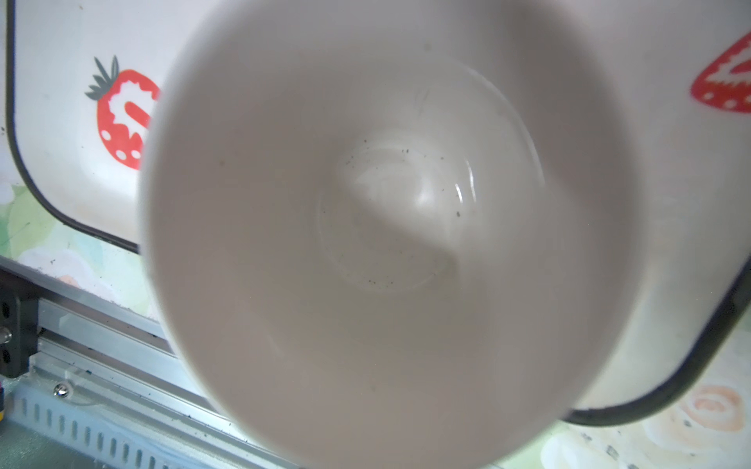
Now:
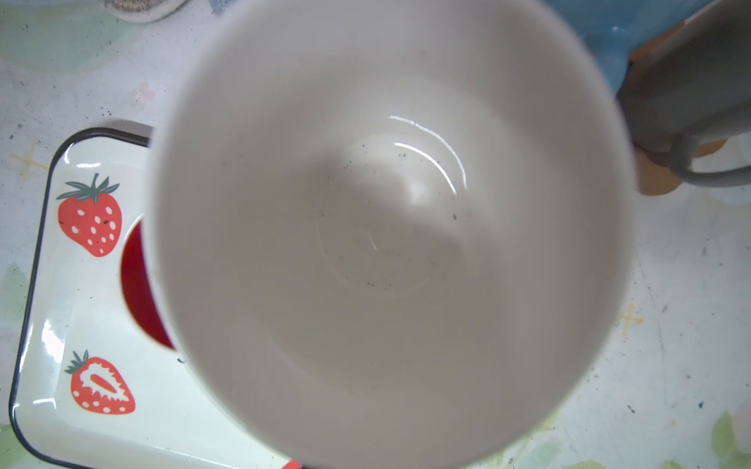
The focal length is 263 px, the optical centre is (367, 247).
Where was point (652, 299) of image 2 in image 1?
out of view
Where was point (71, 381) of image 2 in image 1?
[95, 112]
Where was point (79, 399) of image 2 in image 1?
[109, 145]
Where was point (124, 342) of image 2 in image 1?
[173, 42]
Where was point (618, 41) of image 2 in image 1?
out of view
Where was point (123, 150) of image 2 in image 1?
out of view
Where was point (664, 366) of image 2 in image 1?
out of view
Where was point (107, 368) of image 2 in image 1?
[148, 92]
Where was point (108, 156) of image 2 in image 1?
out of view
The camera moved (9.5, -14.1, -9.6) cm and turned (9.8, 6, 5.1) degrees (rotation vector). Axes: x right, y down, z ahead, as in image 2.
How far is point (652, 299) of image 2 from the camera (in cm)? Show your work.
Match in image 1: out of view, so can't triangulate
Depth by eye ≈ 22.4 cm
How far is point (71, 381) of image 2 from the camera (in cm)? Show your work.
Match in image 1: (95, 112)
Lens distortion: small, but non-square pixels can throw off triangulation
Depth by eye ≈ 23.2 cm
